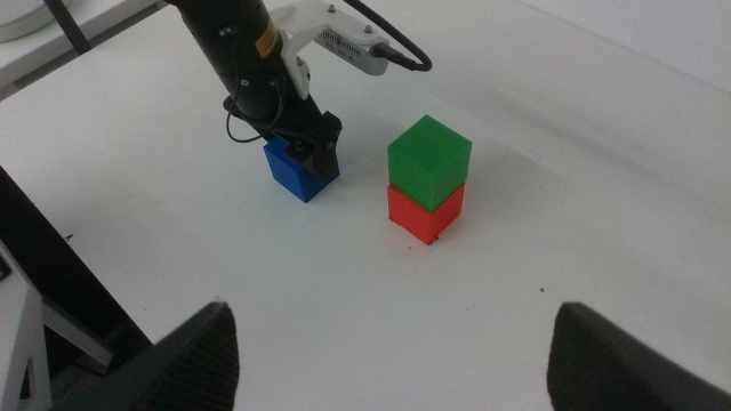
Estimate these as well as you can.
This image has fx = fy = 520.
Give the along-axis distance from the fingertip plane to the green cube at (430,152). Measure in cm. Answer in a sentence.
To be level with the green cube at (430,152), the gripper must still advance 29.7 centimetres.
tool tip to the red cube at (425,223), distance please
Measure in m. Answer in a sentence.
The distance from the fingertips to the red cube at (425,223) is 0.342 metres.
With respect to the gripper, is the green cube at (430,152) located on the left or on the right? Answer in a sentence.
The lateral correction needed for the green cube at (430,152) is to the right.
